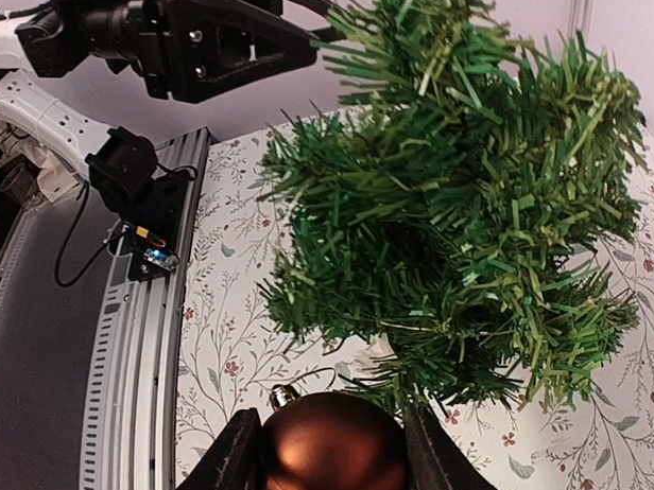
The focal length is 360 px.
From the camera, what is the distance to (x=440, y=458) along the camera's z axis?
6.6cm

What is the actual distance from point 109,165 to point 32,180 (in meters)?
0.56

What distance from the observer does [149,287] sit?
0.43 m

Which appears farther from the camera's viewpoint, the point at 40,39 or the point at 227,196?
the point at 227,196

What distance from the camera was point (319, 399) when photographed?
9.5 cm

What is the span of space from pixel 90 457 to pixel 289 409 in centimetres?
39.2

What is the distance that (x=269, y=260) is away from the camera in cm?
41.3

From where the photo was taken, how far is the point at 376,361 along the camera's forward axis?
316 millimetres

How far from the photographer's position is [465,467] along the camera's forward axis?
0.06m

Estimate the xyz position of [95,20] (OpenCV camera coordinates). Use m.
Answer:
(-0.169, -0.162, 0.190)

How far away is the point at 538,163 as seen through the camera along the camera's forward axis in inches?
3.86

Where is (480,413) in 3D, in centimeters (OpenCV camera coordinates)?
(13.0, 14.3, 26.6)

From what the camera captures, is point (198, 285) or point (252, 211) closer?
point (198, 285)

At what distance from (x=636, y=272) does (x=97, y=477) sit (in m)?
0.63

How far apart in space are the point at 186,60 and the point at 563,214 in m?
0.19

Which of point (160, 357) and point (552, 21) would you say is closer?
point (160, 357)

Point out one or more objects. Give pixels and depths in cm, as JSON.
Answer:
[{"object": "dark red-brown bauble", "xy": [333, 448], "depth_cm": 8.0}]

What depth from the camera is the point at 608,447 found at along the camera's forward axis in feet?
0.69
